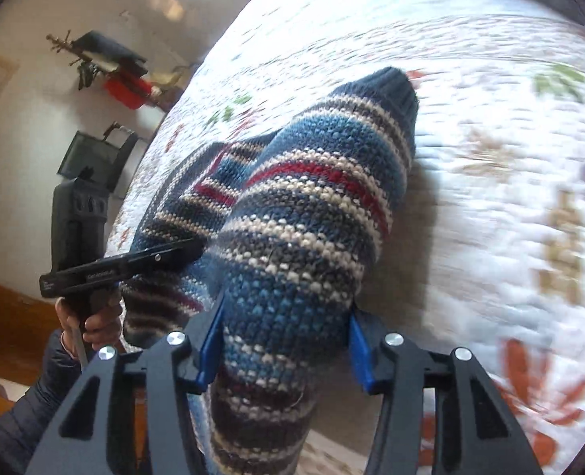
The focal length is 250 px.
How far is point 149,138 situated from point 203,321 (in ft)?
8.35

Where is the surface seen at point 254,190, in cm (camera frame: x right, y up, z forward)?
(-1.9, 2.3, 11.7)

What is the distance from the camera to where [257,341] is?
0.291ft

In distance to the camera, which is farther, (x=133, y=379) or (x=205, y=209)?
(x=205, y=209)

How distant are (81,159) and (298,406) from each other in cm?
225.2

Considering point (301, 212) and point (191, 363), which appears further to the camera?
point (301, 212)

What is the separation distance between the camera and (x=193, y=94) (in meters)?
0.71

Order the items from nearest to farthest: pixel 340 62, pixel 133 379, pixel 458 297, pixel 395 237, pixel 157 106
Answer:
pixel 133 379 < pixel 458 297 < pixel 395 237 < pixel 340 62 < pixel 157 106

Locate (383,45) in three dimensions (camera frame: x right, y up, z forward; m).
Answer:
(0.155, 0.318, 0.295)

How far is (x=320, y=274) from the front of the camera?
93 millimetres

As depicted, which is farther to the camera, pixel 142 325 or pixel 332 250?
pixel 142 325

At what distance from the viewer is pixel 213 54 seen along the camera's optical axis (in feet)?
2.61

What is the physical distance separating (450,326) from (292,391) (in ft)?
0.44

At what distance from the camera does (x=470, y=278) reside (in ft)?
0.50

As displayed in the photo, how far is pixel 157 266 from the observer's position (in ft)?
0.62

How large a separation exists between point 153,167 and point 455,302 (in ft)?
2.59

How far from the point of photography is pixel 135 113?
69.13 inches

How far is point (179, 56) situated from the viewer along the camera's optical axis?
1906 mm

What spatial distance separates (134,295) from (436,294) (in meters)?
0.27

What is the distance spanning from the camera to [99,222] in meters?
0.19

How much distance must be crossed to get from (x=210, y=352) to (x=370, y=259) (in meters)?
0.08

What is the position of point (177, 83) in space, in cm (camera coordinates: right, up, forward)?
(-110.5, 149.4, 184.9)

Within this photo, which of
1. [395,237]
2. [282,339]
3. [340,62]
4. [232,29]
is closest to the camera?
[282,339]
